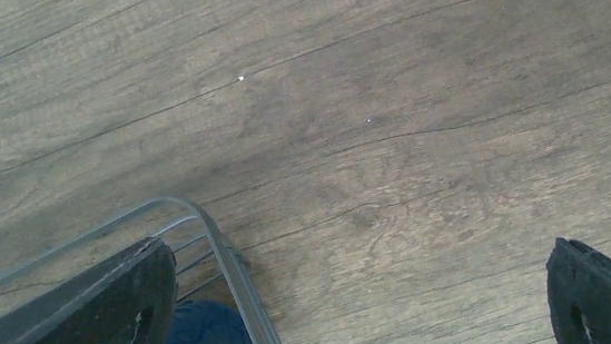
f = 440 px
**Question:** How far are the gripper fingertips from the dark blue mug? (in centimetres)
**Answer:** 18.1

